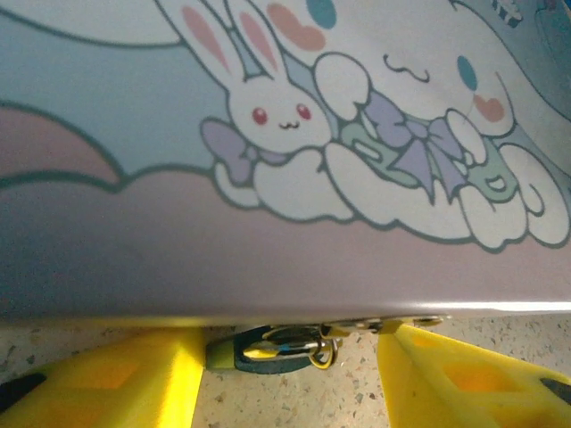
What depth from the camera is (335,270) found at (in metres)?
0.04

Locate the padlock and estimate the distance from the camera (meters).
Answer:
(268,349), 0.089 meters

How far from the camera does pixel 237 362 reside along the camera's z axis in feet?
0.31

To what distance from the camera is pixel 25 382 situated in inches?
2.41

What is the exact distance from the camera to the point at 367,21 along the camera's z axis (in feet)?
0.19

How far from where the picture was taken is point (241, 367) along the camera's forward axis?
0.09 metres

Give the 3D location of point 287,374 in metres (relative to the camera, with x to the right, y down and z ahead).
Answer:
(0.001, 0.051, 0.108)

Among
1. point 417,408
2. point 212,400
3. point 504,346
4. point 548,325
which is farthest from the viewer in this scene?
point 548,325

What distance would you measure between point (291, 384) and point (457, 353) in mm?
55

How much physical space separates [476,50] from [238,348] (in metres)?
0.09

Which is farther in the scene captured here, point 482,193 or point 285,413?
point 285,413

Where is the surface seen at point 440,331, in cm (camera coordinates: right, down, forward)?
(6.4, 4.9, 14.4)

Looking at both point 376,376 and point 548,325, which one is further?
point 548,325

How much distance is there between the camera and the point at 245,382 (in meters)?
0.10

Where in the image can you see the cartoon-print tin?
(285, 134)

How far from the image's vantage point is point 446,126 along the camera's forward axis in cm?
5.9

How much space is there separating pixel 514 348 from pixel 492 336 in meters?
0.01

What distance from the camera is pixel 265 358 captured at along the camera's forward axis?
9.2 cm
